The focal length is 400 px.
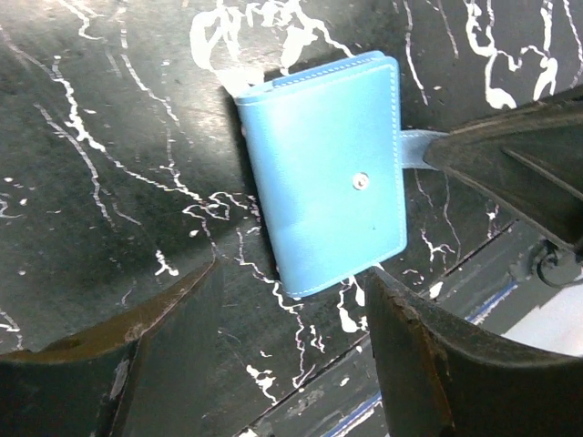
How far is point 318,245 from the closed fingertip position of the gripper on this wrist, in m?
0.047

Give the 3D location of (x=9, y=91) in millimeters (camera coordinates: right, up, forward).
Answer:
(-93, 42, 131)

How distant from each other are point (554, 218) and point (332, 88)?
11.5 cm

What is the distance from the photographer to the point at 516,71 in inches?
9.38

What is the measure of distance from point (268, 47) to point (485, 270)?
246 mm

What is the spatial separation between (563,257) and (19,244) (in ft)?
1.306

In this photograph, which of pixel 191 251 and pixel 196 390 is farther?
pixel 191 251

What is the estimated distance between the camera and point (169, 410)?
8.9 centimetres

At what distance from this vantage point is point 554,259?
1.134ft

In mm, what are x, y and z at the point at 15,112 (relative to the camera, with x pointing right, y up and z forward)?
(-94, 36, 134)

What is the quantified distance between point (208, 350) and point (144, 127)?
8.8 cm

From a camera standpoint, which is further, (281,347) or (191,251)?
(281,347)

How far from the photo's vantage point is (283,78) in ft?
0.550

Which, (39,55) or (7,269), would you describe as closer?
(39,55)

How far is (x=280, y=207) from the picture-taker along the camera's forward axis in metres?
0.178

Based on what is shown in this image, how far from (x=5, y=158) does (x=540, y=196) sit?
0.216 m

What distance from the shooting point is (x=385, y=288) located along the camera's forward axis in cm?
11.4

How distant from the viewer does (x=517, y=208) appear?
0.180m

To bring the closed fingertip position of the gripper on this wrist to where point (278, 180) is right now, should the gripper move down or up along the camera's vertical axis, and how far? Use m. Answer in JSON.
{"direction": "up", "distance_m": 0.036}

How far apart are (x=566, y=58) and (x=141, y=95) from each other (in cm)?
26.7

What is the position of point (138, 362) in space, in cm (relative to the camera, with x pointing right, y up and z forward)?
(-2.8, -2.7, 7.3)

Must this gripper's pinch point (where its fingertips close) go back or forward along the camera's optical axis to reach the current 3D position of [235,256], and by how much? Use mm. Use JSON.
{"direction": "forward", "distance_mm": 46}

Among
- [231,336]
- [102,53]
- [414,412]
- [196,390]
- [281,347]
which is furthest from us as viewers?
[281,347]

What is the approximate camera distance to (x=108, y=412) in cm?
6.2

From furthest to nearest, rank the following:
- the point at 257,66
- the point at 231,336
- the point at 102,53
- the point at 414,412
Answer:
the point at 231,336
the point at 257,66
the point at 102,53
the point at 414,412

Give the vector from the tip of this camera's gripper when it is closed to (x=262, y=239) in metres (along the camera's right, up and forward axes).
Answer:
(-0.014, 0.008, 0.050)

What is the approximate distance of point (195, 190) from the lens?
173mm
